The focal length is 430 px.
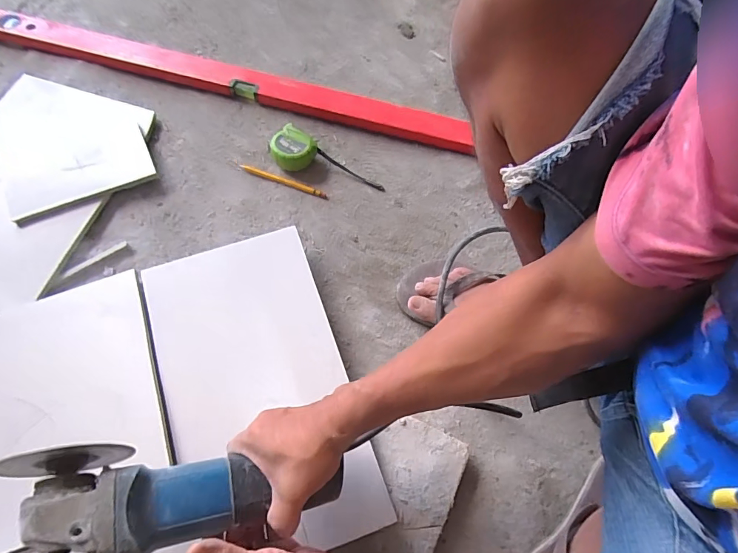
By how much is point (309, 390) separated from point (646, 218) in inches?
15.35

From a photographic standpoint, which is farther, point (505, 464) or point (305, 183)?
point (305, 183)

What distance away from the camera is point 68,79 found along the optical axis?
71.1 centimetres

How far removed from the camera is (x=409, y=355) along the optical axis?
365mm

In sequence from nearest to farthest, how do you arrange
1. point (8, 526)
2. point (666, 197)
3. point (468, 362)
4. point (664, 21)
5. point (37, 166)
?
point (666, 197)
point (664, 21)
point (468, 362)
point (8, 526)
point (37, 166)

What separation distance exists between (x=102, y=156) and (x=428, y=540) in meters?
0.681

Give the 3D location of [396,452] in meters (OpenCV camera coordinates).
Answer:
(0.033, 0.212, 0.501)

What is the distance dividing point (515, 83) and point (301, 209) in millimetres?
426

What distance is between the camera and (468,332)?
1.109ft

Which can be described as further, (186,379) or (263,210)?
(263,210)

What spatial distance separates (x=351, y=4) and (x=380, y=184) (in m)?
0.396

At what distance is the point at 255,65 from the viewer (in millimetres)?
746

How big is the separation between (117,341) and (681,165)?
57.4 centimetres

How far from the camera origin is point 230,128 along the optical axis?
2.299ft

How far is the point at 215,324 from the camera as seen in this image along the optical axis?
1.739ft

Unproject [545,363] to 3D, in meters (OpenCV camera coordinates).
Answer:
(0.132, 0.066, 0.319)

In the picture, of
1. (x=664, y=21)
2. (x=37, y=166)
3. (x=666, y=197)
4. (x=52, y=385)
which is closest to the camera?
(x=666, y=197)

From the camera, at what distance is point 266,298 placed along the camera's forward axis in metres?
0.551

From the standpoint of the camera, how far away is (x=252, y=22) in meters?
0.783

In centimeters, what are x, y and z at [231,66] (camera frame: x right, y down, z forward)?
(-22.8, -34.5, 72.7)

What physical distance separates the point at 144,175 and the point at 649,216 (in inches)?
25.09

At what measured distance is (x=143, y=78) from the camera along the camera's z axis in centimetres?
72.4

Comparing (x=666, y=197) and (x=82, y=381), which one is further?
(x=82, y=381)
